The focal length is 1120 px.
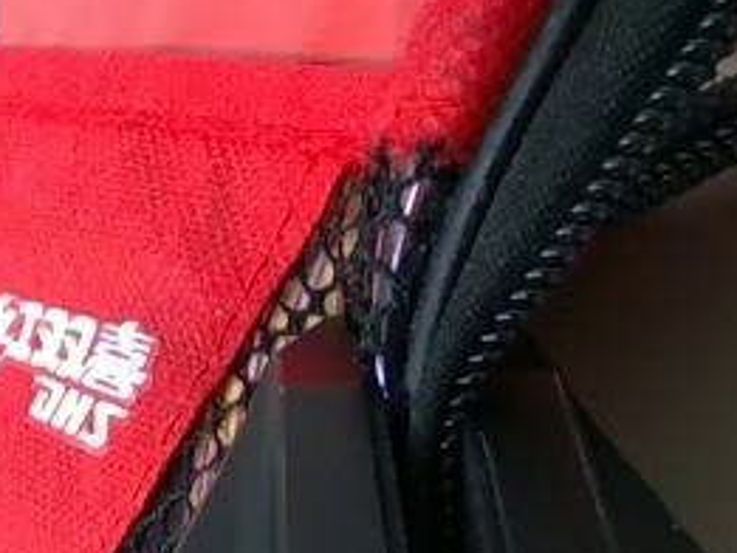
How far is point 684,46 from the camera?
0.227 ft

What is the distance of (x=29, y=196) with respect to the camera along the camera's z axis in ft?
0.459

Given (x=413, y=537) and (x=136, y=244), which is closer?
(x=413, y=537)

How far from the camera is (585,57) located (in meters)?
0.070

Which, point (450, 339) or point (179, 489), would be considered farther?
point (179, 489)

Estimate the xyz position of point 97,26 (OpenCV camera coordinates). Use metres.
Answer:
(-0.036, -0.033, 0.147)

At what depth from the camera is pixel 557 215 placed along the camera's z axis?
0.071 metres

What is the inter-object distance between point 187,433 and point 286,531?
0.152 feet

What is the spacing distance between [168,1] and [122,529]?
6.5 centimetres

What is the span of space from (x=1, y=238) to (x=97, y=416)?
1.41 inches

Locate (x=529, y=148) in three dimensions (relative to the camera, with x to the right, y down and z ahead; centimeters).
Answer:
(1.0, -0.8, 7.1)

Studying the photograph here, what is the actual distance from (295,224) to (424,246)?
29mm

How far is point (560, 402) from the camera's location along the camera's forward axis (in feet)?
0.256

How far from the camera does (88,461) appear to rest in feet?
0.395

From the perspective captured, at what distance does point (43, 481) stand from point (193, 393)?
0.091 ft

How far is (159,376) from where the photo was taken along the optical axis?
11.5 cm

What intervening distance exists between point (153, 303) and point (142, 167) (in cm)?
1.6

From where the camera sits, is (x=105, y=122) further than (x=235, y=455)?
Yes

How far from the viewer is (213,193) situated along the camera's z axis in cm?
11.4

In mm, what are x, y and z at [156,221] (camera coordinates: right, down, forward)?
(-23, -6, 120)

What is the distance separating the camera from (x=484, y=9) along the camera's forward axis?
0.077m
